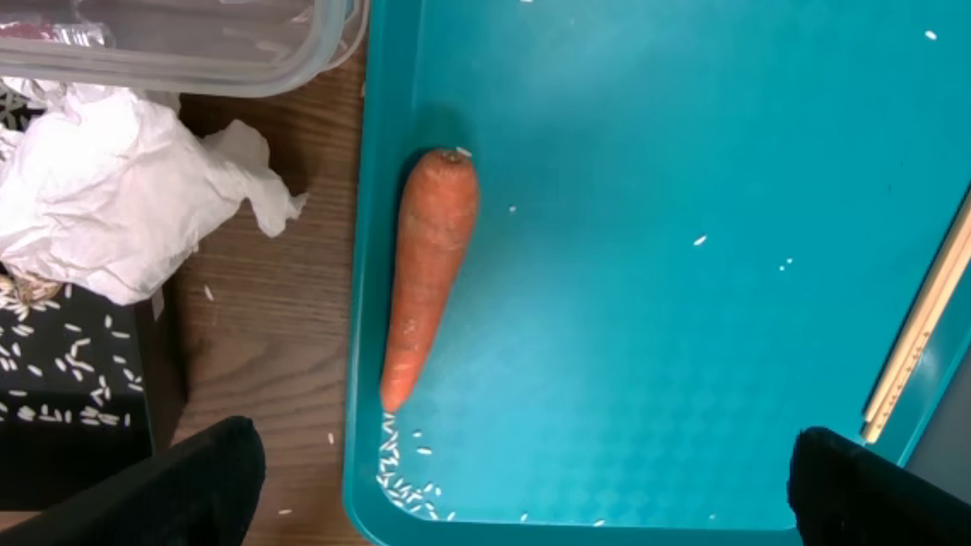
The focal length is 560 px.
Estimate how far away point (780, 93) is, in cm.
23.1
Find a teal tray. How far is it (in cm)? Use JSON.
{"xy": [722, 103], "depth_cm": 23.1}
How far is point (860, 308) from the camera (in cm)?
27.9
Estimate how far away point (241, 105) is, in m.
0.214
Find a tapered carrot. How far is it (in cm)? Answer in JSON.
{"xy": [441, 199], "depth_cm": 20.7}
